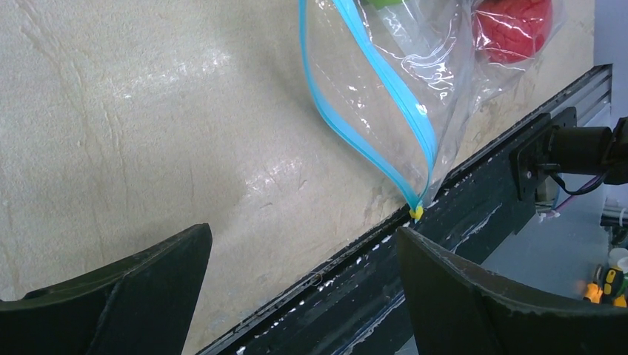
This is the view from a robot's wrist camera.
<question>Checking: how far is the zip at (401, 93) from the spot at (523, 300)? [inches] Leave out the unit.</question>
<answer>5.4</answer>
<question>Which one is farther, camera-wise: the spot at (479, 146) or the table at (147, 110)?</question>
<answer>spot at (479, 146)</answer>
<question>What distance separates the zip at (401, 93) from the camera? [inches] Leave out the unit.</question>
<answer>7.2</answer>
